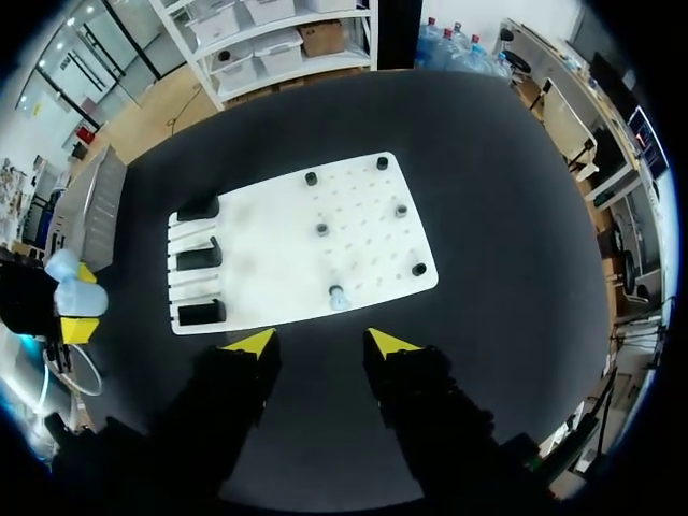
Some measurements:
[request] Along the viewing direction, how far away is the small earbud @ (337, 296)? Reply in plain English.
[reply] The small earbud @ (337, 296) is at a depth of 18.0 cm.
[request] Give me the depth of the surface at (237, 202). Reply in plain English.
[reply] Measured from the camera, the surface at (237, 202) is 24.3 cm away.
[request] How far away does the surface at (510, 286) sit from the point where this was shot? Reply in plain English.
[reply] The range from the camera to the surface at (510, 286) is 19.5 cm.
[request] What's nearer the camera in this picture, the surface at (353, 409) or the surface at (267, 69)? Reply in plain English.
[reply] Checking the surface at (353, 409) against the surface at (267, 69), the one with less depth is the surface at (353, 409).
[request] How far from the camera would you say the surface at (241, 128) is? Reply in plain English.
[reply] Measured from the camera, the surface at (241, 128) is 28.4 cm away.
